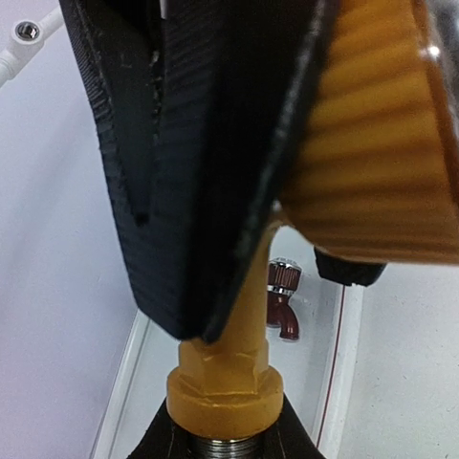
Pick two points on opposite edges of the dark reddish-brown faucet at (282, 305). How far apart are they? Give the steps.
Real size ≈ 8.2 cm
Edges: (282, 337), (284, 259)
Apparent size = √((284 − 282)² + (337 − 259)²) = 78 px
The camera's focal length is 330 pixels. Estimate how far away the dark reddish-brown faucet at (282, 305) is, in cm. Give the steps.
Distance from the camera = focal length × real size / apparent size = 330 × 8.2 / 78 = 34.7 cm
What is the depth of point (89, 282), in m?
0.568
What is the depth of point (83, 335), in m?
0.545
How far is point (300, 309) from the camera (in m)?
0.334
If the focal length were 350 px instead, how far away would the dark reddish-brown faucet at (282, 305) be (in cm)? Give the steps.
Distance from the camera = focal length × real size / apparent size = 350 × 8.2 / 78 = 36.8 cm
